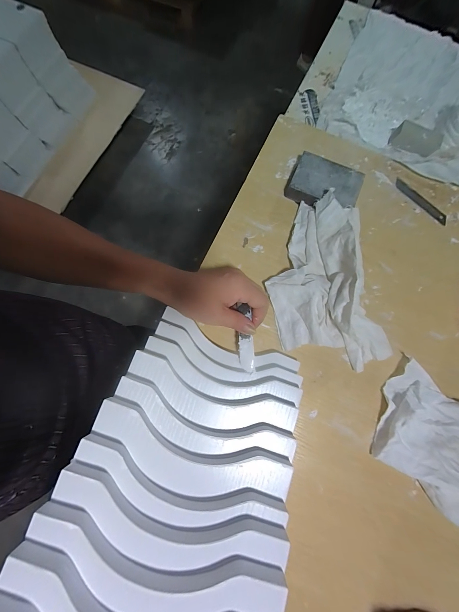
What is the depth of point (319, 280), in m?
0.303
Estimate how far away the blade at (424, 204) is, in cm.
39.3
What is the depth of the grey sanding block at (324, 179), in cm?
37.8
